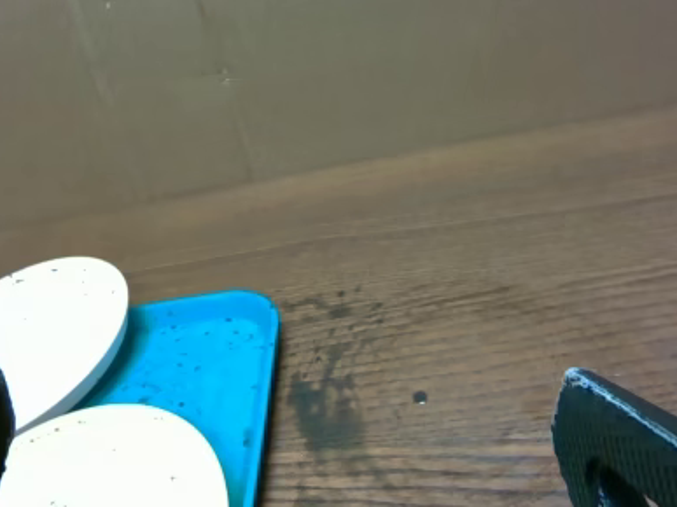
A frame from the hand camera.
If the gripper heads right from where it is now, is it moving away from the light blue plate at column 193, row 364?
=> Yes.
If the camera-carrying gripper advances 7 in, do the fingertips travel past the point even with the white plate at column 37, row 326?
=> No.
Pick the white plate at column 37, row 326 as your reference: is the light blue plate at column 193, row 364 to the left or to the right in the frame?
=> Right.
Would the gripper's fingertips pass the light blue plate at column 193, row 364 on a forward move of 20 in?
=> Yes.
